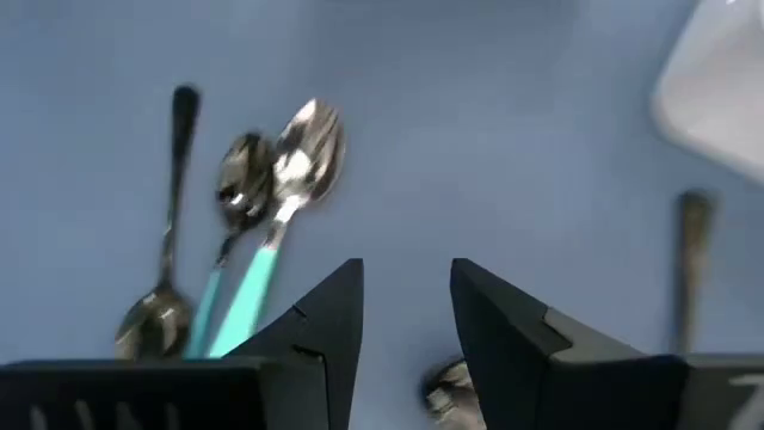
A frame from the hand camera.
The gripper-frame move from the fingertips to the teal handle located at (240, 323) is 8.2 cm to the left, 6.4 cm down and 6.7 cm forward.
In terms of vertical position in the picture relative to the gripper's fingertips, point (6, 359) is further down.
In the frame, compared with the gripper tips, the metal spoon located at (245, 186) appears higher.
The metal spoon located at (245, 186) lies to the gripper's left.
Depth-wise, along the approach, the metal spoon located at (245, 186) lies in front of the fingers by 9.9 cm.
